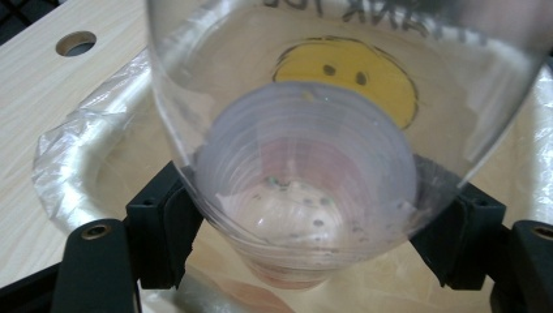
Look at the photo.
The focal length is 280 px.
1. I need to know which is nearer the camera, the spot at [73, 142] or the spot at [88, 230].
the spot at [88, 230]
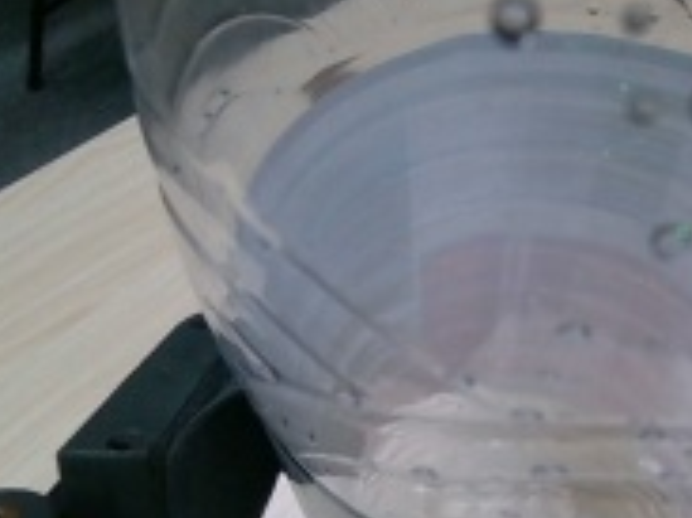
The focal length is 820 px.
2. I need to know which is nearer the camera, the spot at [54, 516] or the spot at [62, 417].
the spot at [54, 516]
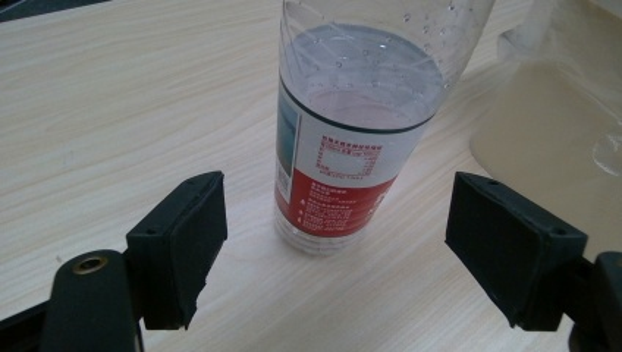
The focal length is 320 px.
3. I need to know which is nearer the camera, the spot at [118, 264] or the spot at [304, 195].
the spot at [118, 264]
